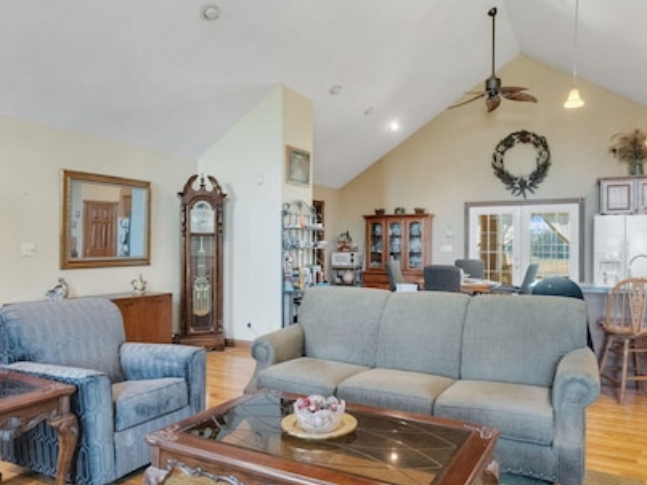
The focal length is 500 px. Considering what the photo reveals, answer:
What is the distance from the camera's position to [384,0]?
5.05 m

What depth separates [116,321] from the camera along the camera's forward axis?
3.20 meters

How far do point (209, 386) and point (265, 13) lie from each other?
3.32 meters

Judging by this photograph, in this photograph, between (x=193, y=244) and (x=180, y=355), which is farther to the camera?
(x=193, y=244)

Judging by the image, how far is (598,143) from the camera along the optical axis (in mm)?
7559

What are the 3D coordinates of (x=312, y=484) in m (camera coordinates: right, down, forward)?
(-0.04, 0.79, 1.62)

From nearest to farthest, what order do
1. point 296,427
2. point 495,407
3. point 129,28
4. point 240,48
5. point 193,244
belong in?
1. point 296,427
2. point 495,407
3. point 129,28
4. point 240,48
5. point 193,244

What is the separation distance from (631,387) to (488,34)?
16.3ft

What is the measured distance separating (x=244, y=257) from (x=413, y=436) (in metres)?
4.23

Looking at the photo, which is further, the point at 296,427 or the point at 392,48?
the point at 392,48

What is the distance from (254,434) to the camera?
2.03 metres

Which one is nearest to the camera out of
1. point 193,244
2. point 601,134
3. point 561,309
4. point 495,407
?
point 495,407

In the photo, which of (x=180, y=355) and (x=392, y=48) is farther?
(x=392, y=48)

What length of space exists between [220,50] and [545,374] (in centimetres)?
394

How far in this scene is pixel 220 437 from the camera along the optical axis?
6.52ft

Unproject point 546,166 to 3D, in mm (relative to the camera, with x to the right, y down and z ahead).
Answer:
(3535, -1204, 7862)

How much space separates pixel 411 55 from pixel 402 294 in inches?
157

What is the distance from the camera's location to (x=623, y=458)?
2.88 meters

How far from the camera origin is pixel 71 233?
4.95 metres

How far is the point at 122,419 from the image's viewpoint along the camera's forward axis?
2557 mm

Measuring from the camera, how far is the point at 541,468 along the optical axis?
242cm

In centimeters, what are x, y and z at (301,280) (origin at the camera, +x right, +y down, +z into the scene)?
(-26, 44, 586)

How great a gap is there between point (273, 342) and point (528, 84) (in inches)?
266
